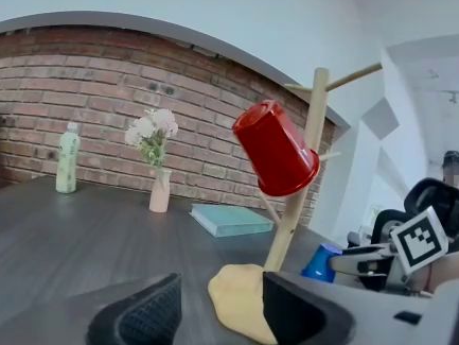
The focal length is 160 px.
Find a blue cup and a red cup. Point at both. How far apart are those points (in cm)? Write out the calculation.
Blue cup: pixel (318, 269), depth ≈ 25.0 cm
Red cup: pixel (285, 165), depth ≈ 13.7 cm
Difference in the image plane ≈ 20.7 cm
Depth difference = 25.0 − 13.7 = 11.3 cm
Total distance = √(difference in the image plane² + depth difference²) = √(20.7² + 11.3²) = 23.6 cm
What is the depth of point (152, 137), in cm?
37.7
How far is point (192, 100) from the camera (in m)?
0.63
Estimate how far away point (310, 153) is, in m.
0.14
